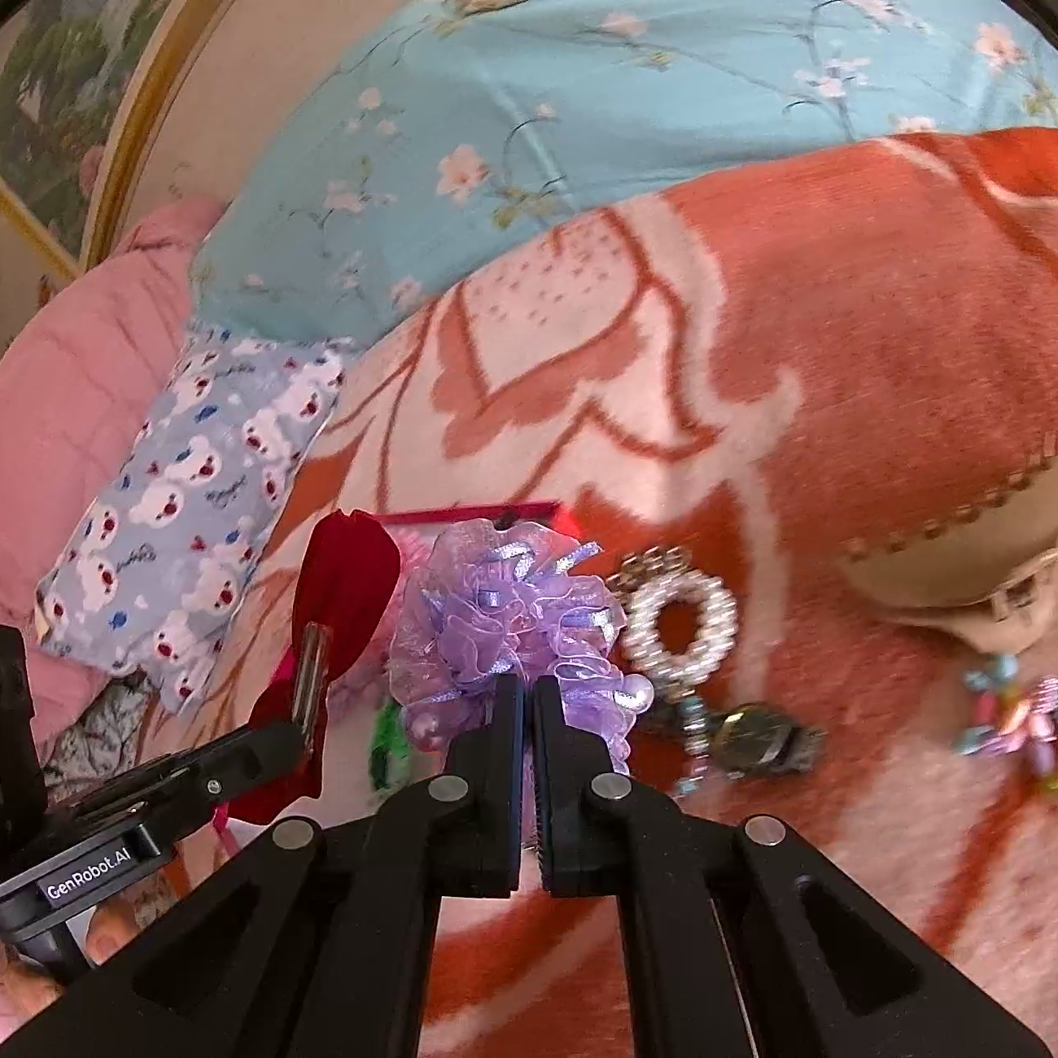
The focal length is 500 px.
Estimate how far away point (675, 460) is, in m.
0.295
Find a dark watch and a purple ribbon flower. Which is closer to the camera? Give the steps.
Dark watch: pixel (754, 740), depth ≈ 16.1 cm
Purple ribbon flower: pixel (502, 619), depth ≈ 13.4 cm
Comparison: 13.4 < 16.1
Closer: purple ribbon flower
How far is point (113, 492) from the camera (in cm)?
48.3
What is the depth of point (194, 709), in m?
0.487
